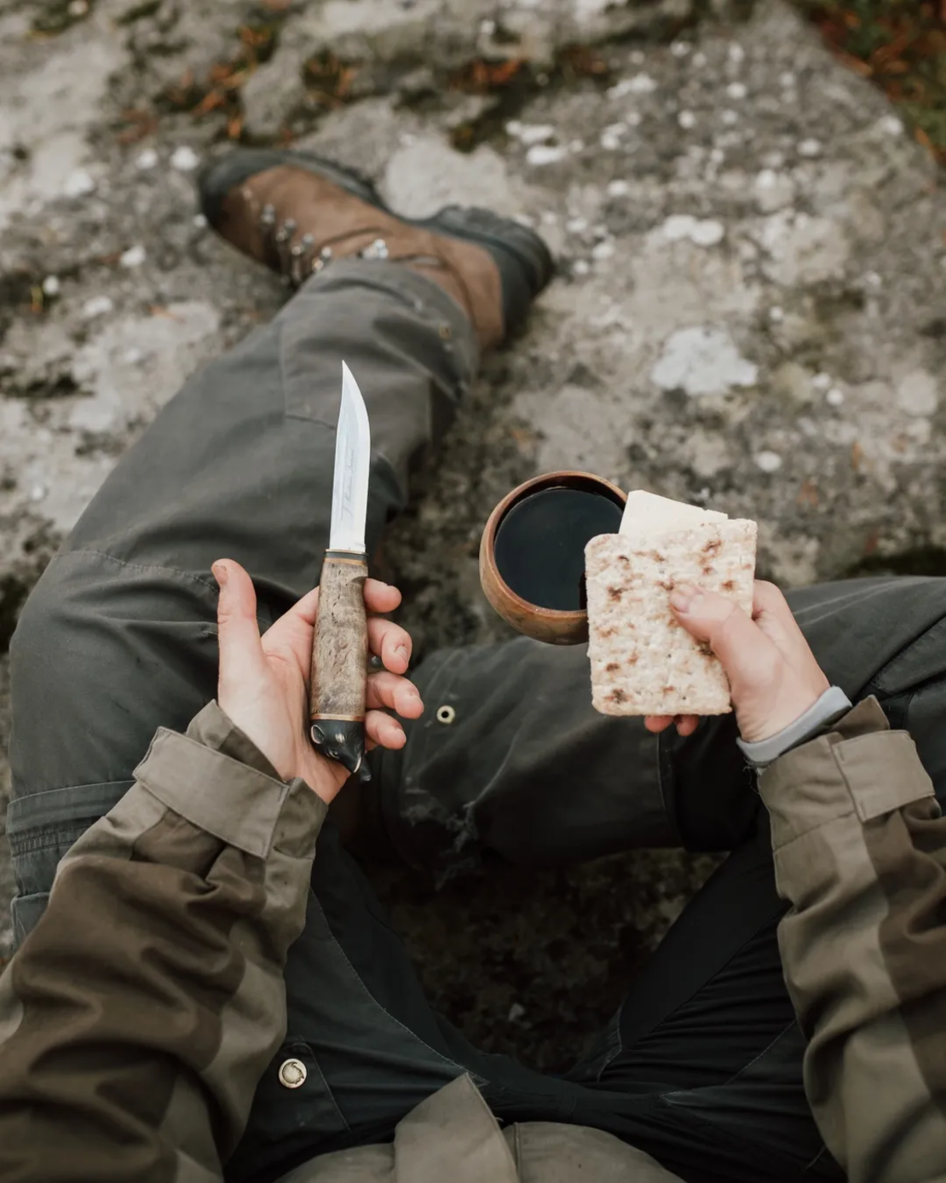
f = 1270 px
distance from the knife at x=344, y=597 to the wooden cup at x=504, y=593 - 89 mm
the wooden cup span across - 91 mm
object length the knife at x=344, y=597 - 215 mm
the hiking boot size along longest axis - 293 mm
